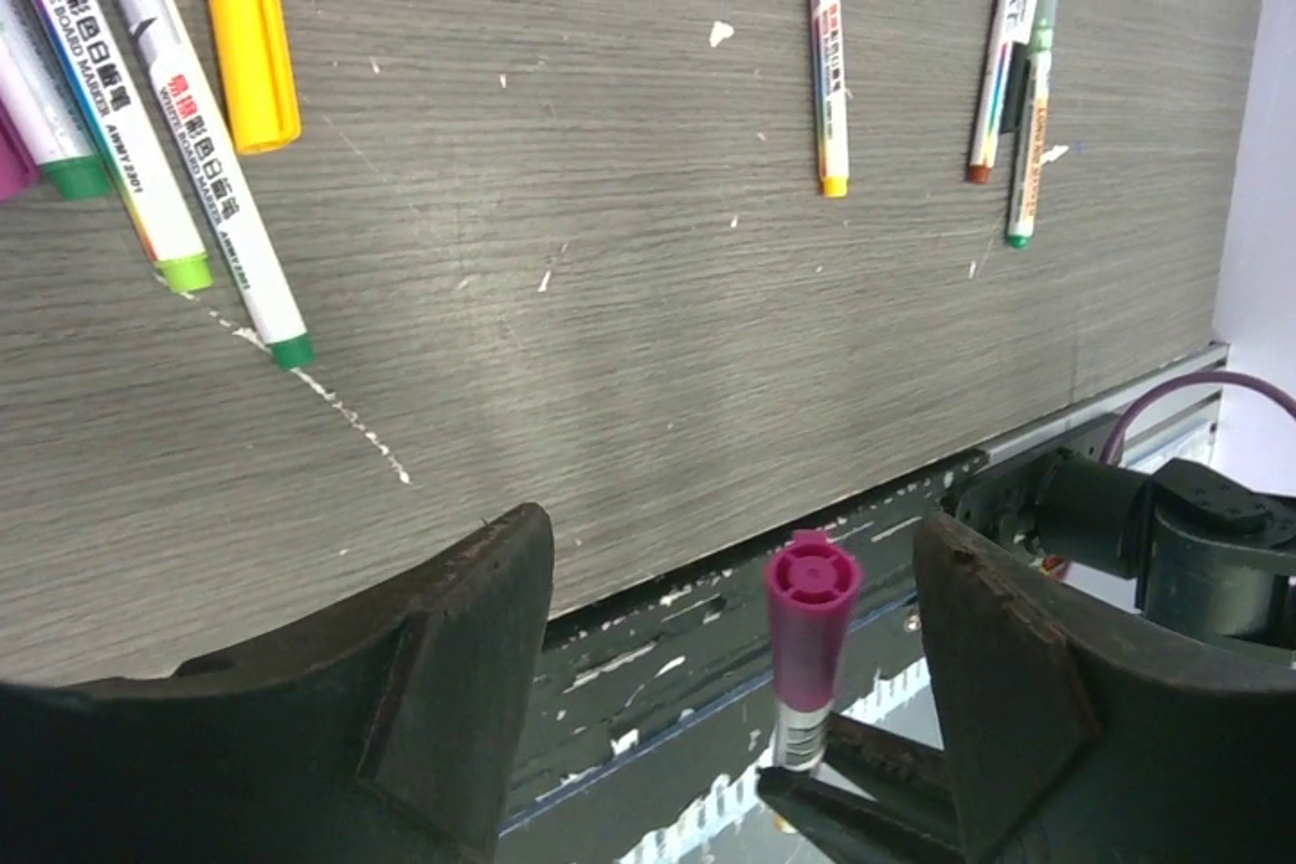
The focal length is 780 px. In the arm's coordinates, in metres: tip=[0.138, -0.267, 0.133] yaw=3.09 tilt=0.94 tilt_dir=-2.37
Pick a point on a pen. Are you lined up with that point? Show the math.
Pen: at (168, 220)
Where the gripper would land if lowered vertically: (466, 429)
Gap right in the picture ≈ -0.067 m
Gap up in the picture ≈ 0.060 m
Picture right, in the arm's axes = (cos(yaw), sin(yaw)) = (cos(3.09), sin(3.09)) = (-0.999, 0.052)
Picture up, in the arm's axes = (-sin(yaw), cos(yaw)) = (-0.052, -0.999)
Move = gap right × picture right + gap up × picture up = -0.067 × (-0.999, 0.052) + 0.060 × (-0.052, -0.999) = (0.064, -0.063) m
New position = tip + move = (0.138, -0.267) + (0.064, -0.063) = (0.202, -0.330) m
Length of the move = √(0.064² + (-0.063)²) = 0.090 m
Lined up (within 0.02 m)? 0.090 ≥ 0.02, so no
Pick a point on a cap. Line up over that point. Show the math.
Cap: at (814, 575)
Where the gripper would land if lowered vertically: (466, 429)
Gap right in the picture ≈ -0.025 m, after correcting for the viewing angle (in raw pixels, the point is right of the landing spot)
Gap up in the picture ≈ 0.012 m, after correcting for the viewing angle (in raw pixels, the point is below the landing spot)
Picture right, in the arm's axes = (cos(yaw), sin(yaw)) = (cos(3.09), sin(3.09)) = (-0.999, 0.052)
Picture up, in the arm's axes = (-sin(yaw), cos(yaw)) = (-0.052, -0.999)
Move = gap right × picture right + gap up × picture up = -0.025 × (-0.999, 0.052) + 0.012 × (-0.052, -0.999) = (0.024, -0.013) m
New position = tip + move = (0.138, -0.267) + (0.024, -0.013) = (0.162, -0.280) m
Length of the move = √(0.024² + (-0.013)²) = 0.027 m
Lined up before moving (within 0.02 m)? 0.027 ≥ 0.02, so no
